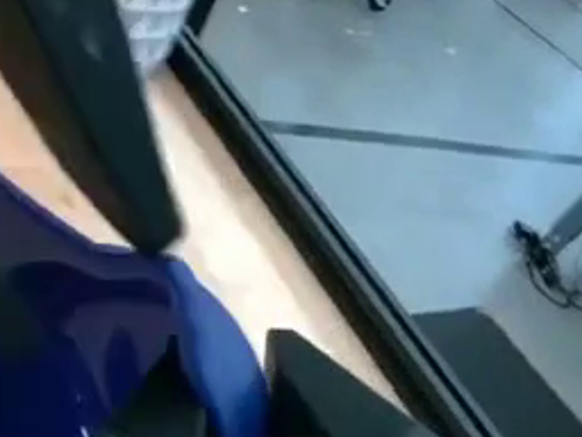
Kindly provide the distance between the point at (344, 190) and the point at (287, 360).
1: 14 ft
2: 7 ft
Answer: 2
Of the point at (344, 190) and the dark blue measuring cup seen at (7, 403), which lies nearer to the camera?
1: the point at (344, 190)
2: the dark blue measuring cup seen at (7, 403)
Answer: 2
how far away is the point at (421, 10) from the dark blue measuring cup seen at (7, 403)
1: 29 ft
2: 57 ft
3: 14 ft
Answer: 3
i need the depth for the point at (421, 10)
1: 14 ft
2: 53 ft
3: 103 ft
4: 27 ft
Answer: 1
Check whether the point at (12, 249) lies at a greater depth than the point at (335, 21).
1: No
2: Yes
Answer: 1
how far the point at (335, 21) from the point at (567, 5)
1: 16 ft
2: 9 ft
Answer: 2
Where along the depth axis is the point at (567, 5), counting from the camera?
1: 11 ft
2: 4 ft
3: 18 ft
4: 7 ft
Answer: 3
